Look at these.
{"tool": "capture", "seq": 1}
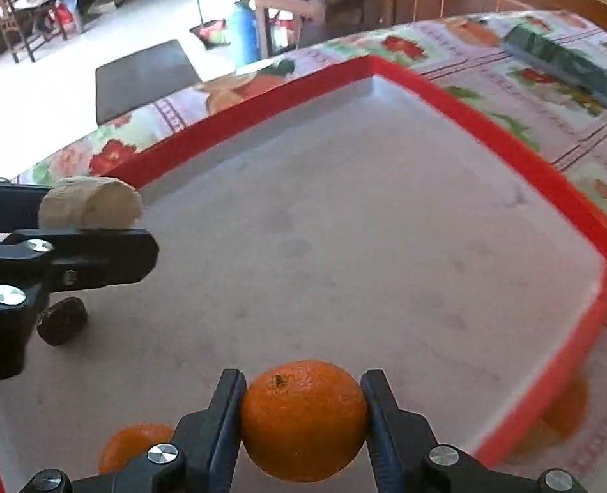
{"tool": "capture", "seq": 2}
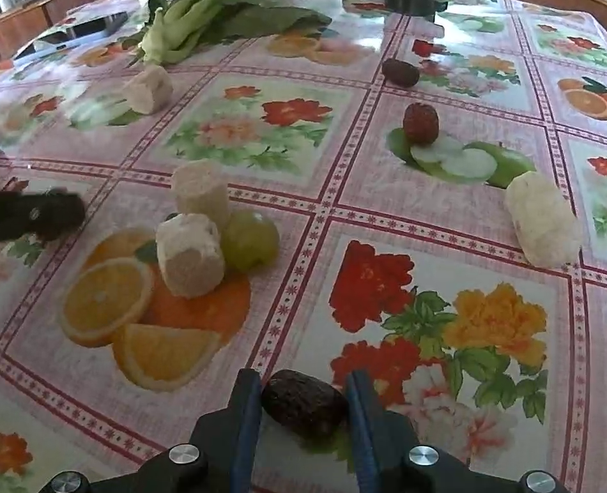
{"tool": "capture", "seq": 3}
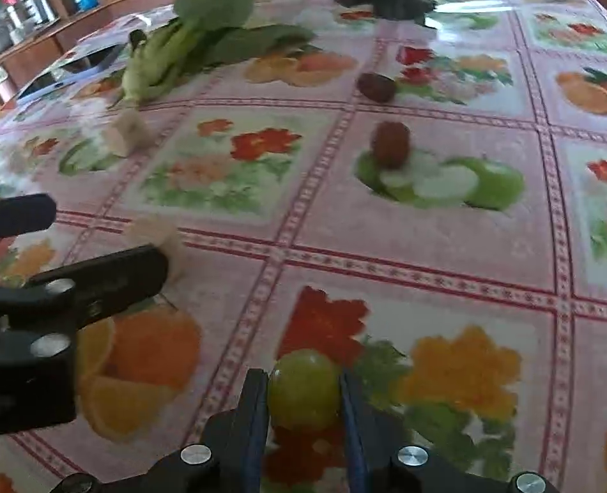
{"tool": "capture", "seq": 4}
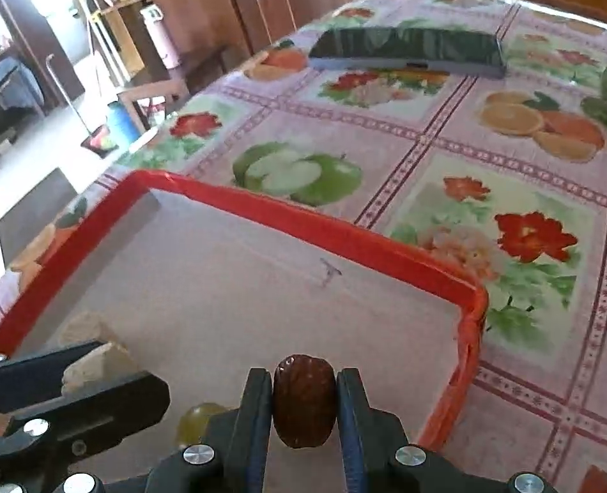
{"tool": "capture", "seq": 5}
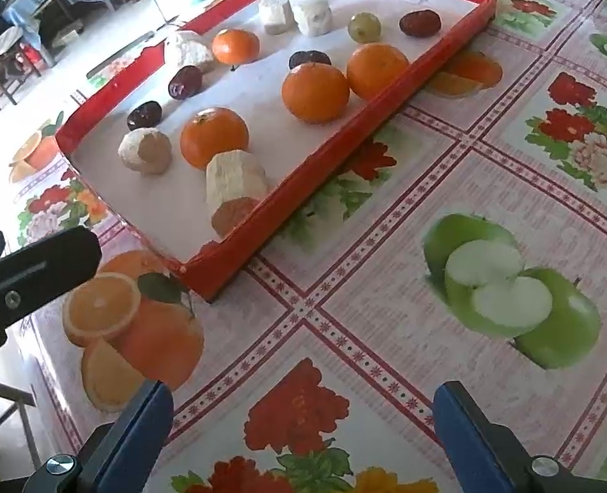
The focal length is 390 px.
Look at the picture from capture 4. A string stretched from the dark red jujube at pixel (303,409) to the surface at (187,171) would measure 7.6 inches.
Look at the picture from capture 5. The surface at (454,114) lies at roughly 8.0 inches from the camera.
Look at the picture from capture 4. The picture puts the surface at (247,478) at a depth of 2.8 inches.
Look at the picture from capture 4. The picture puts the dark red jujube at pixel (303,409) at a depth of 4.3 inches.
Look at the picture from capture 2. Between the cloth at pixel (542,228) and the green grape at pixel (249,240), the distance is 4.7 inches.
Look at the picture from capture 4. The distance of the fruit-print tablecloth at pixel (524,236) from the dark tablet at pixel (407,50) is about 8.0 inches.
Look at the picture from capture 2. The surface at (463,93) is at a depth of 9.7 inches.
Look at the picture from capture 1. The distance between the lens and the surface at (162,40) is 84.5 inches.
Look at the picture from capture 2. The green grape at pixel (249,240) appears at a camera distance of 5.9 inches.
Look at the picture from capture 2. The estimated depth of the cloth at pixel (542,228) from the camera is 5.6 inches.
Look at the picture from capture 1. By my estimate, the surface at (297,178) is 8.3 inches from the camera.
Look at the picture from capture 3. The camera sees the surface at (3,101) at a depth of 63.1 inches.
